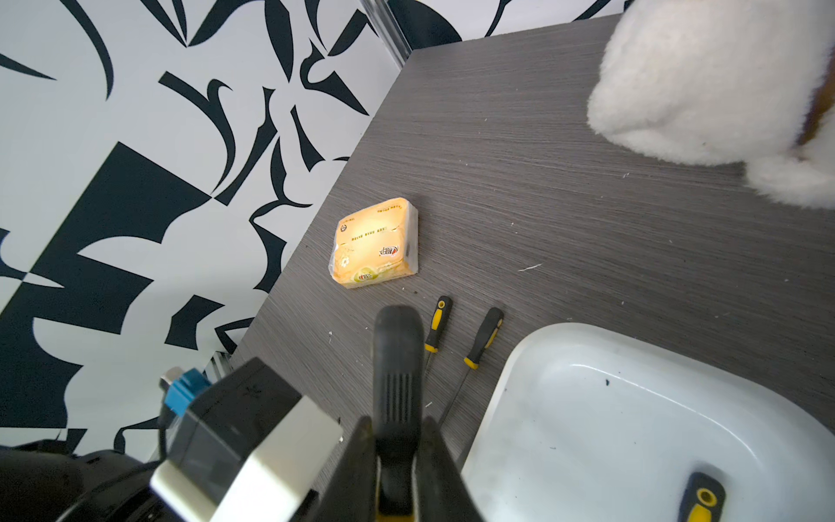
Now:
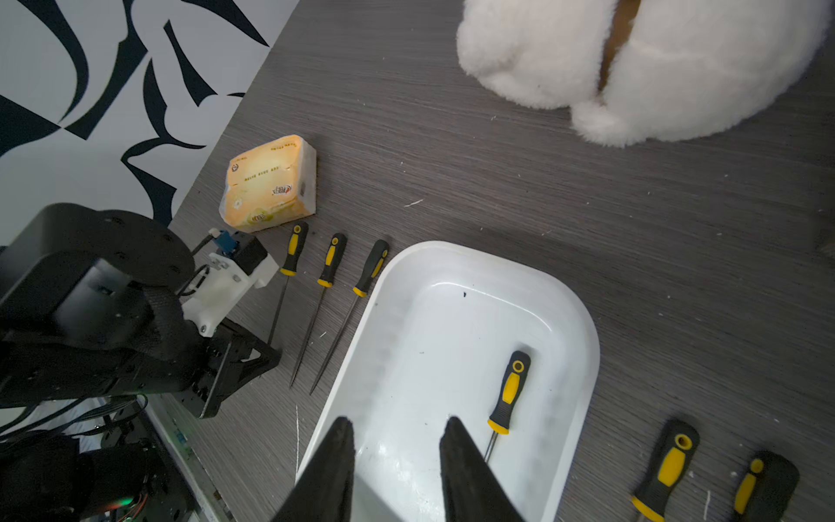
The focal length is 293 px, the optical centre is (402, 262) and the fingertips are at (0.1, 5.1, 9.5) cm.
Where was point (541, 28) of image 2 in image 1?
[715, 84]
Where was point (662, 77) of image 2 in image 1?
out of view
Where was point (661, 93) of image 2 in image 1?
out of view
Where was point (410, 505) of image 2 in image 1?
out of view
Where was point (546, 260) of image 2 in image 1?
[727, 351]
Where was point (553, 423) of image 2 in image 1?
out of view
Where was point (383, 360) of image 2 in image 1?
[503, 451]
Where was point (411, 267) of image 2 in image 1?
[542, 352]
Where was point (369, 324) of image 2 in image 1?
[497, 414]
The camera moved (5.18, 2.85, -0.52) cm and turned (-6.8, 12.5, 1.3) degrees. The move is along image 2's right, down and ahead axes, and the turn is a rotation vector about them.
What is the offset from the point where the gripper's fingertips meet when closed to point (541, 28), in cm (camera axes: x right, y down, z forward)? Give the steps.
Match in image 1: (715, 84)
Lens distortion: small
Without the rotation = (715, 84) rotated by (6.8, -12.5, -1.3) degrees = (615, 65)
Parallax in x = 615 - 541 = 74 px
Pixels from centre = 615 - 402 = 213 px
Depth = (focal length * move right - pixels from centre * move ahead) / parallax = (293 * 5.18 - 213 * (-0.52)) / 74 = (1517.74 - (-110.76)) / 74 = 1628.5 / 74 = 22.0 cm
Right of the camera ≈ 10.5 cm
Down from the camera ≈ -16.5 cm
From the fingertips = (right, down, depth) - fingertips = (10.5, -16.5, 22.0) - (0.1, 5.1, 9.5) = (10.4, -21.6, 12.5) cm
Would the fingertips close on that exact spot? no
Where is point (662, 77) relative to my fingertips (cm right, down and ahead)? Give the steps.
Match in image 1: out of view, so can't triangulate
Estimated depth ≈ 20.0 cm
Right of the camera ≈ 17.8 cm
Down from the camera ≈ -11.9 cm
From the fingertips = (right, down, depth) - fingertips = (17.8, -11.9, 20.0) - (0.1, 5.1, 9.5) = (17.7, -17.0, 10.5) cm
Would the fingertips close on that exact spot? no
